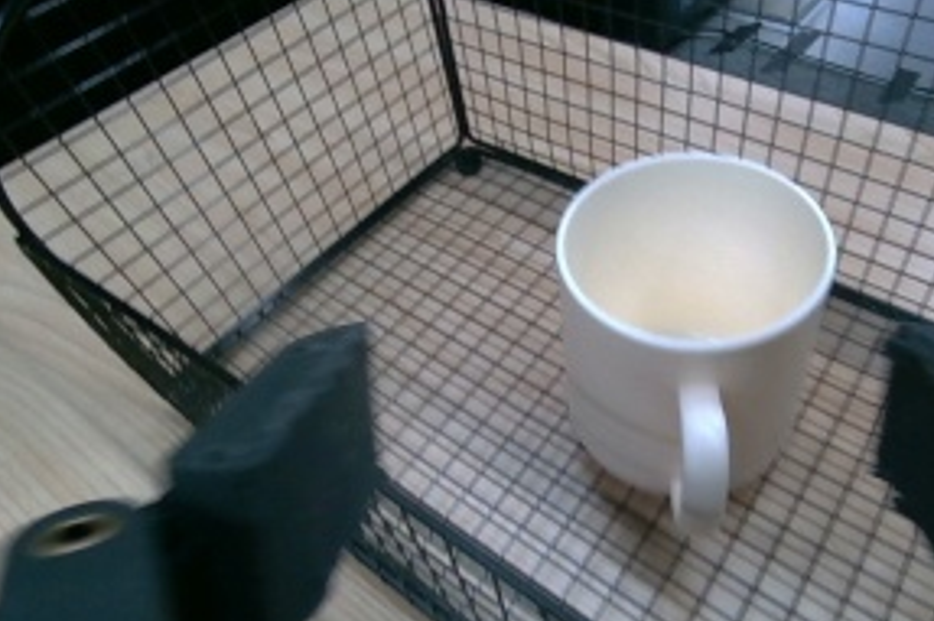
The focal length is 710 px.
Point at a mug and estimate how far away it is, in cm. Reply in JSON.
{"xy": [698, 251], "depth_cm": 27.3}
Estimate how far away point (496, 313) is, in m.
0.324
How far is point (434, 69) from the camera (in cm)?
46.7
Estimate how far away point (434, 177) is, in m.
0.392
